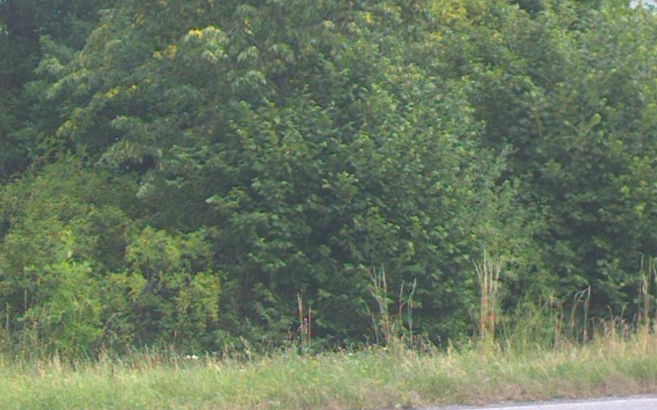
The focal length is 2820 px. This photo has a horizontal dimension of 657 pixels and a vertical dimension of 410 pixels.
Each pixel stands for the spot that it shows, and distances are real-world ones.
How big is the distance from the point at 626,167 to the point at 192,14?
5.16 m

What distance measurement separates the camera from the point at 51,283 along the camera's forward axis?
2904 cm

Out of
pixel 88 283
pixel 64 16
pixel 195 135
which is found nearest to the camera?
pixel 88 283

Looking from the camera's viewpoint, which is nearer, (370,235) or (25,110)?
(370,235)

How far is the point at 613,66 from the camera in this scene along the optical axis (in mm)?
31905

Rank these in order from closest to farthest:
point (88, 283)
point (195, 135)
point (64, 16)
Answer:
point (88, 283) → point (195, 135) → point (64, 16)

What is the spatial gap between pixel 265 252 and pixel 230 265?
44cm

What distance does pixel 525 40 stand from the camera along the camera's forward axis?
33683 mm

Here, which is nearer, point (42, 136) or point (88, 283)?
point (88, 283)

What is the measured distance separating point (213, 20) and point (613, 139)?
466cm

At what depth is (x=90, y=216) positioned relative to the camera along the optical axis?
32.8 meters

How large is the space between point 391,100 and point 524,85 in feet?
8.41

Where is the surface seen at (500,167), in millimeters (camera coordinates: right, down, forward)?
(1893, -415, 31131)

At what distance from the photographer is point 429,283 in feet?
97.2

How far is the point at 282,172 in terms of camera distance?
29799 millimetres

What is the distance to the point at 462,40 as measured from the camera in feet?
104

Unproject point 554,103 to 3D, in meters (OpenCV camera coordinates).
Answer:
(2.54, -1.13, 31.88)

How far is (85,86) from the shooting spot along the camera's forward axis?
1233 inches

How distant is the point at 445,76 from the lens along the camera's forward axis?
102ft

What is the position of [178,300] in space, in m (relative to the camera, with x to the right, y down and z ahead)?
(-1.57, 0.99, 29.29)

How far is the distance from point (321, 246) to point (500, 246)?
1.96 meters

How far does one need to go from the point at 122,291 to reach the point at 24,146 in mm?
7241

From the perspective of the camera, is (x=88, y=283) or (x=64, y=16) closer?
(x=88, y=283)
